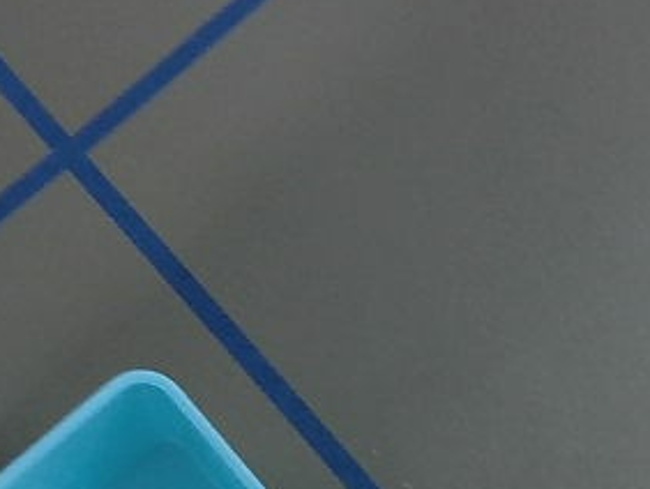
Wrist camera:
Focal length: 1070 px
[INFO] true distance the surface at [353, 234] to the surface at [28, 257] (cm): 14
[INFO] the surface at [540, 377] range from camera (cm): 44
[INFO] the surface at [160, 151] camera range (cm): 46
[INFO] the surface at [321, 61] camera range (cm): 48
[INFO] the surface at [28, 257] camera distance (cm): 45
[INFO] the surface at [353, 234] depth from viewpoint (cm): 46
